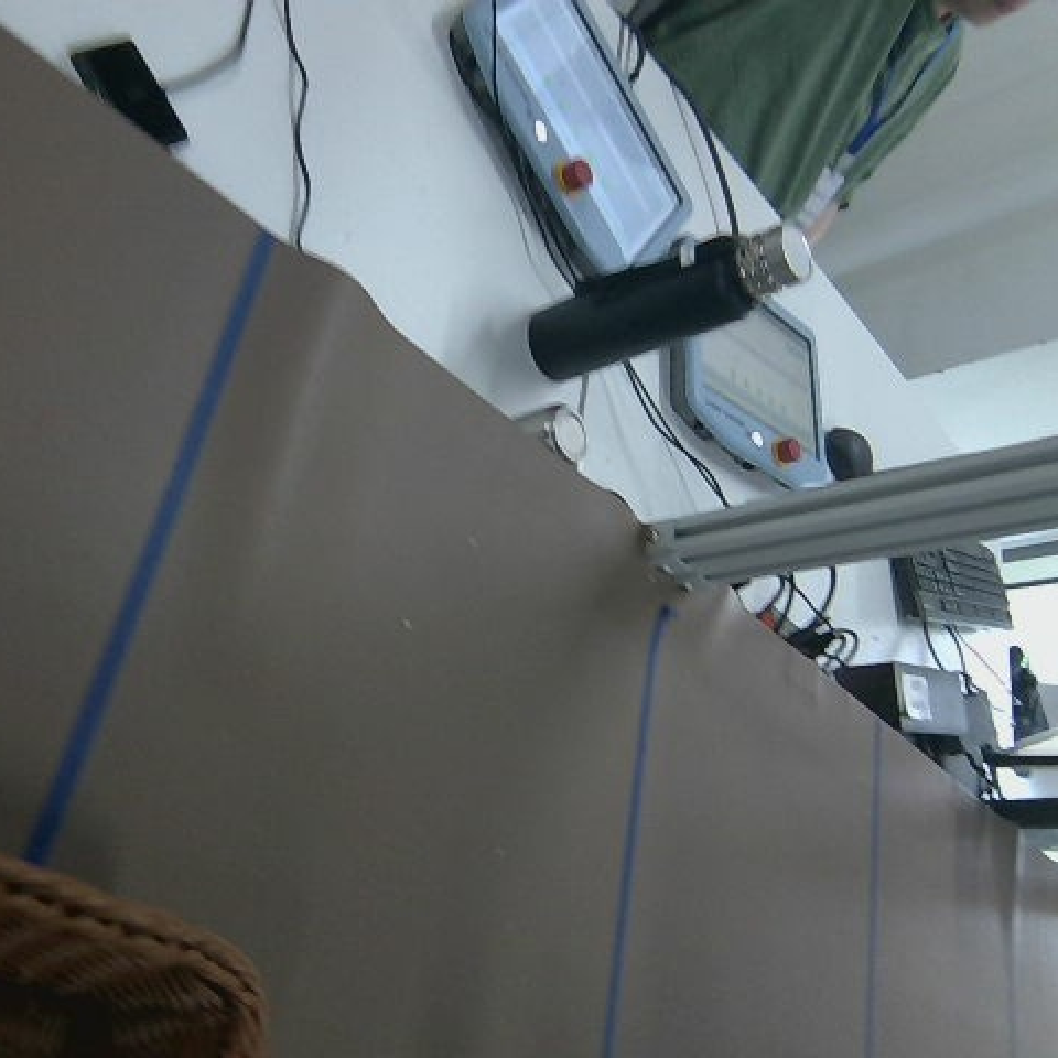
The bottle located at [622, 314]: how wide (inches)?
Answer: 2.4 in.
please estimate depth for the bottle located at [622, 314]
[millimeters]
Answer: 825 mm.
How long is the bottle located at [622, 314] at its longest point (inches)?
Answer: 9.0 in.
